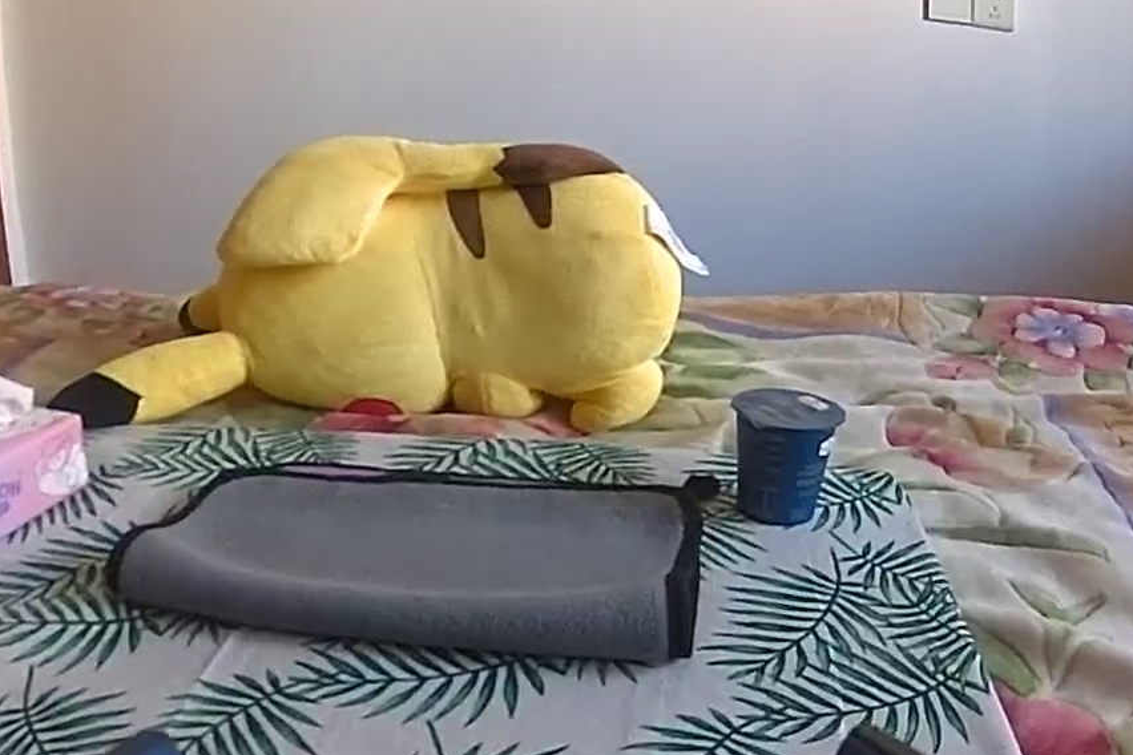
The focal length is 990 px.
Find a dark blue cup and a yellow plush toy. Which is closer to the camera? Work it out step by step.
Dark blue cup: pixel (786, 430), depth ≈ 54.4 cm
Yellow plush toy: pixel (491, 279), depth ≈ 75.5 cm
Depths: 54.4 < 75.5
Closer: dark blue cup
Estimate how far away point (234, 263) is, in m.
0.737
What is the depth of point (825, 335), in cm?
94.5
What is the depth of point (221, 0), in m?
1.645
